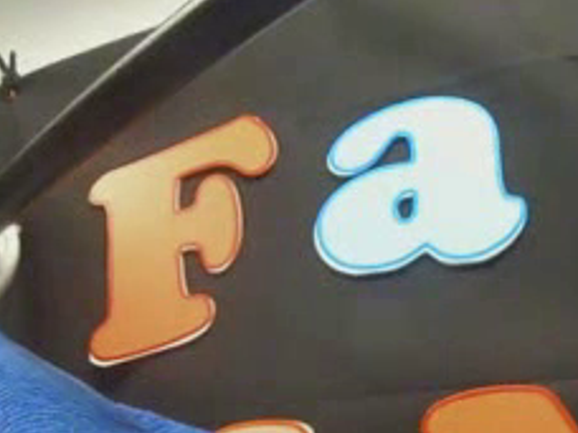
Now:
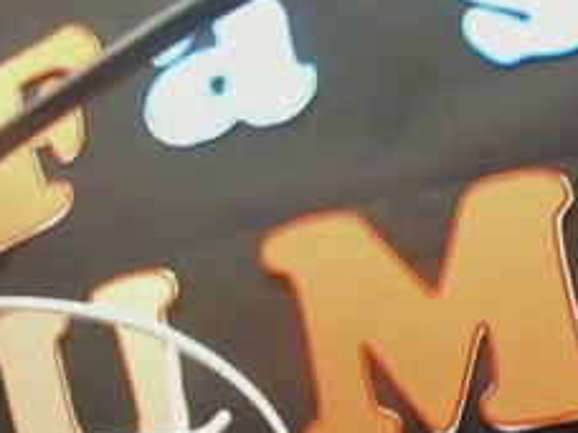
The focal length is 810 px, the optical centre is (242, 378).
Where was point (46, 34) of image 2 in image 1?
[221, 122]
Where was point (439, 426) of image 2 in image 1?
out of view
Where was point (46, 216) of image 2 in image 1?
[182, 332]
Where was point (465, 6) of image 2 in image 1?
out of view
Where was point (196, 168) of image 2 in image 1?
[365, 303]
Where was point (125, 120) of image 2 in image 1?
[292, 234]
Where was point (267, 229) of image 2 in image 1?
[439, 394]
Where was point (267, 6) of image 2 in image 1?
[477, 119]
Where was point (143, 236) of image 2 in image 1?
[288, 377]
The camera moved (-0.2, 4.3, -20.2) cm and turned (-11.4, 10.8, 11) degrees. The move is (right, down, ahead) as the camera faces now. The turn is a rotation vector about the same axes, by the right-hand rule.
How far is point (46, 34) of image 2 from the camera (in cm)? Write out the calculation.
In image 1: (221, 122)
Lens distortion: too large to triangulate
Estimated depth ≈ 114.0 cm
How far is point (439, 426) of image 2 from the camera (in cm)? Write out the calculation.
In image 1: out of view, so can't triangulate
Estimated depth ≈ 96.2 cm
